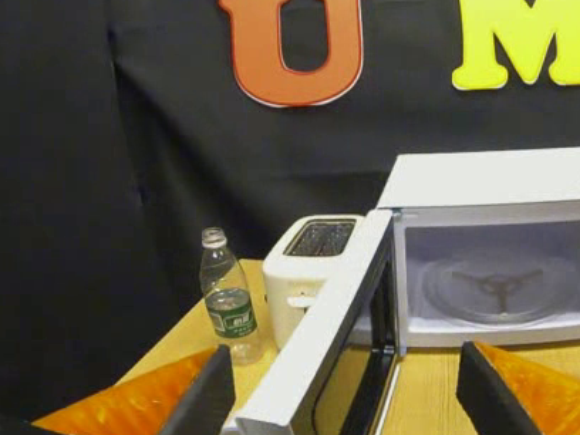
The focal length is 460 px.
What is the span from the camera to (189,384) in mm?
125

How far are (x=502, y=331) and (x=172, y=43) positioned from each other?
83.5cm

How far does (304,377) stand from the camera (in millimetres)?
243

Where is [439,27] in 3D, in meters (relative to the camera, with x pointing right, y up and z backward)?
(0.279, 0.405, -0.754)

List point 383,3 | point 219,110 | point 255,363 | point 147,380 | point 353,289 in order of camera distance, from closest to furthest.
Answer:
point 147,380 < point 353,289 < point 255,363 < point 383,3 < point 219,110

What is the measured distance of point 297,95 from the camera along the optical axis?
2.794 ft

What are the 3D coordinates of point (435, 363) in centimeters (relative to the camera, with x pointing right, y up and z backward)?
(17.6, -21.6, -53.1)

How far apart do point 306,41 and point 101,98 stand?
1.446ft

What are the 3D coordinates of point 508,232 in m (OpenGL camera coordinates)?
(0.339, -0.035, -0.655)

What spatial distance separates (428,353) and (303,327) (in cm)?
33.0

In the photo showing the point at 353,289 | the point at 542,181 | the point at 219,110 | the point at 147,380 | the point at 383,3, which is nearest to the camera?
the point at 147,380

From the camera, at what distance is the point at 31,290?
80.4 centimetres

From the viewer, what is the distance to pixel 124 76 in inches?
34.84

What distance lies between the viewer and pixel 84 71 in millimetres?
814

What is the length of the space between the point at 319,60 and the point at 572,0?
53.3 cm

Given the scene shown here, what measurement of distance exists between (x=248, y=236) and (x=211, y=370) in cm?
85.1

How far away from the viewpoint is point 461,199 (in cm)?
46.2

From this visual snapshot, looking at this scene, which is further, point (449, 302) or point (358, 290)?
point (449, 302)

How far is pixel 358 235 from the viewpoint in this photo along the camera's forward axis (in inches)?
17.04

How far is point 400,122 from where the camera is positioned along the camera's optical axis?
83.2 cm

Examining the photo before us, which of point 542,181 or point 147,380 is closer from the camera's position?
point 147,380

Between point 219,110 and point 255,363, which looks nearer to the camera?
point 255,363

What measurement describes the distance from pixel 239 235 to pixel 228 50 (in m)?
0.443
